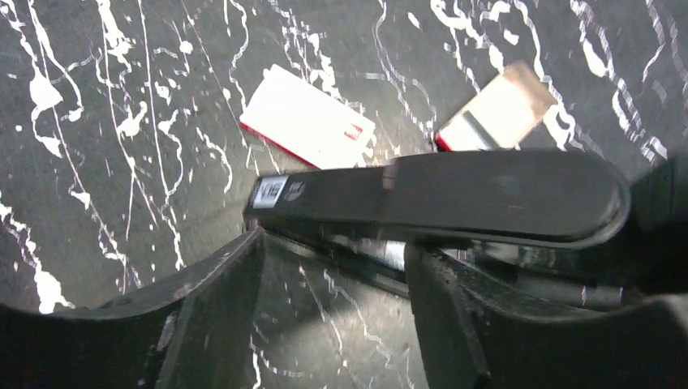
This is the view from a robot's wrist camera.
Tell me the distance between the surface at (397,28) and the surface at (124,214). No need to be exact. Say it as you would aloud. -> eight inches
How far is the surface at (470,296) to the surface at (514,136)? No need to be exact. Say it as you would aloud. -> seven inches
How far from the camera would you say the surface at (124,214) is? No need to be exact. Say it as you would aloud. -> eight inches
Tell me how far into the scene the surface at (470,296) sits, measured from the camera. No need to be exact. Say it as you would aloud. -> three inches
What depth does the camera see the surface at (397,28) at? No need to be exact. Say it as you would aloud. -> nine inches
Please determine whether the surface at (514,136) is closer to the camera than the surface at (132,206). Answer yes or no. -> no
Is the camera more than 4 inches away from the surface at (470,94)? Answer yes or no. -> yes
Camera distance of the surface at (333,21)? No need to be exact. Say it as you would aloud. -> nine inches
